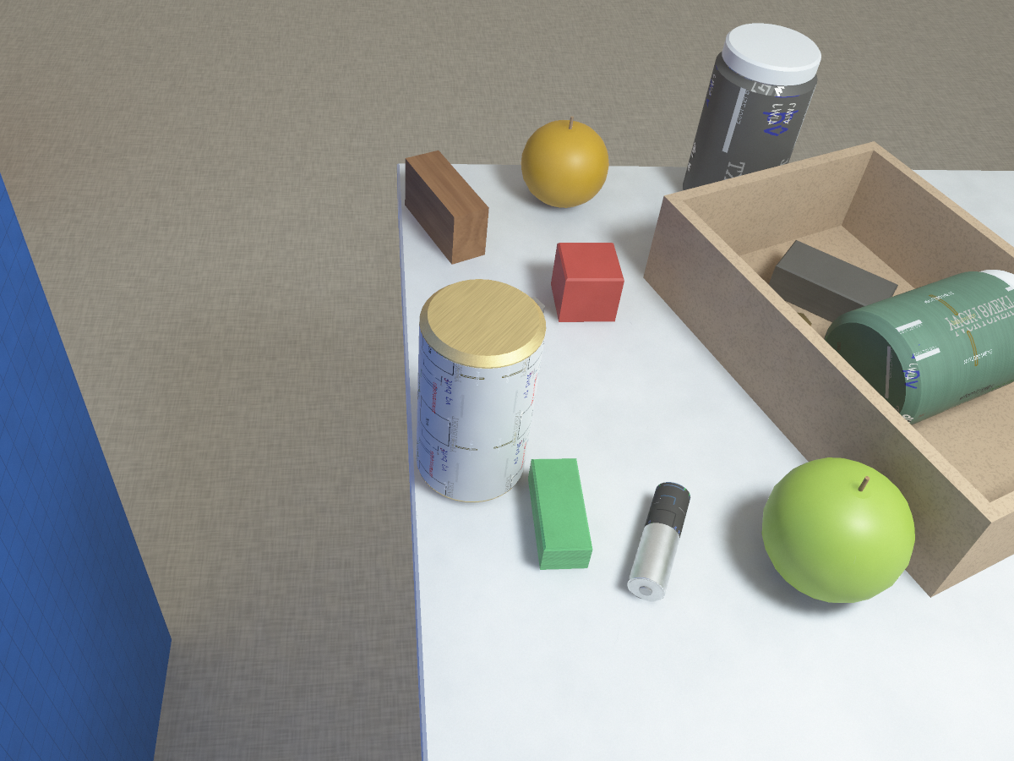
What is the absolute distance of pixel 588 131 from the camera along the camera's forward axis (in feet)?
2.37

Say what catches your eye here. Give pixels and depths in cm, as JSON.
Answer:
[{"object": "block", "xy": [445, 206], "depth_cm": 67.1}]

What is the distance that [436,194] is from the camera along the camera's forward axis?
67.9 centimetres

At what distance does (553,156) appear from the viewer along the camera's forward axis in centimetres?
70.9

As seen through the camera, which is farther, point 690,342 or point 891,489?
point 690,342

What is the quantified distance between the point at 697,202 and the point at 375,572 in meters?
0.95

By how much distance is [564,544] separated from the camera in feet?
1.67

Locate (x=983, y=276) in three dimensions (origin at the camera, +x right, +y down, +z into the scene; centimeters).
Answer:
(31.1, -6.8, 60.6)

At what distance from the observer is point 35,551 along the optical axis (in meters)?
0.82

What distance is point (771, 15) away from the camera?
2.91 meters

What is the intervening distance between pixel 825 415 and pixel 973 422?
134mm

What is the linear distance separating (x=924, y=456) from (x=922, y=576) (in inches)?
3.02

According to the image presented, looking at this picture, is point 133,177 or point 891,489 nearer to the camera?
point 891,489

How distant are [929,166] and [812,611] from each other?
86.15 inches

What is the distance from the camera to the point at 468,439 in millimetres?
501

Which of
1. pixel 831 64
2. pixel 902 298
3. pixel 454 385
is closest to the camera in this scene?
pixel 454 385

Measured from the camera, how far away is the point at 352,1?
2.74m

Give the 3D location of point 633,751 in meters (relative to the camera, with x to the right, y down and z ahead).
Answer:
(0.062, 0.181, 0.455)
